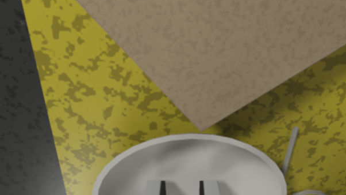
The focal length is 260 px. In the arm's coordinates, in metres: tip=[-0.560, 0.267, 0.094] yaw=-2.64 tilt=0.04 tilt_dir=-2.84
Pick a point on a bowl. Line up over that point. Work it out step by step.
Bowl: at (182, 172)
Going straight down, the gripper lands at: (182, 178)
Gap right in the image ≈ -0.001 m
Gap up in the image ≈ 0.005 m
Image right, in the arm's axes = (cos(yaw), sin(yaw)) = (cos(-2.64), sin(-2.64)) = (-0.877, -0.481)
Image up, in the arm's axes = (-sin(yaw), cos(yaw)) = (0.481, -0.877)
Move = gap right × image right + gap up × image up = -0.001 × (-0.877, -0.481) + 0.005 × (0.481, -0.877) = (0.003, -0.004) m
Goal = tip + move = (-0.560, 0.267) + (0.003, -0.004) = (-0.557, 0.263) m
Distance to move = √(0.003² + (-0.004)²) = 0.005 m
Lined up before the move (within 0.02 m)? 0.005 < 0.02, so yes
